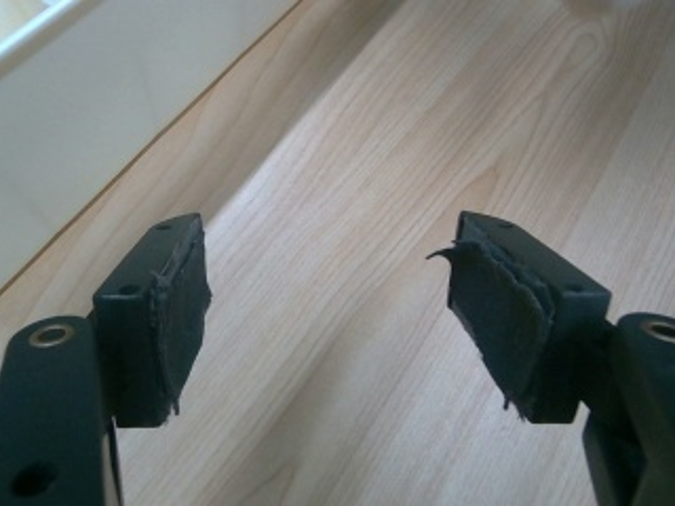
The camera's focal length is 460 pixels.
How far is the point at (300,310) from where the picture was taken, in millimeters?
About 164 mm.
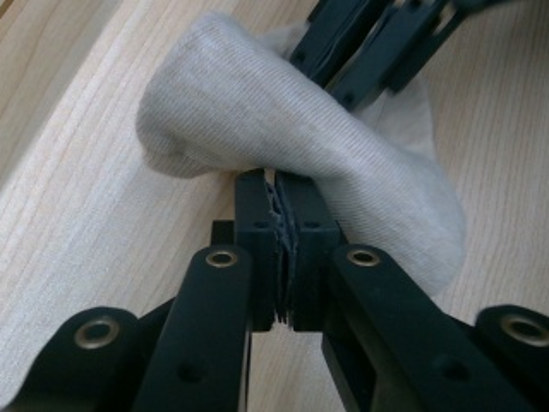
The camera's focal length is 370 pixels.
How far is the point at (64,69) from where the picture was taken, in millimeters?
About 141 mm.
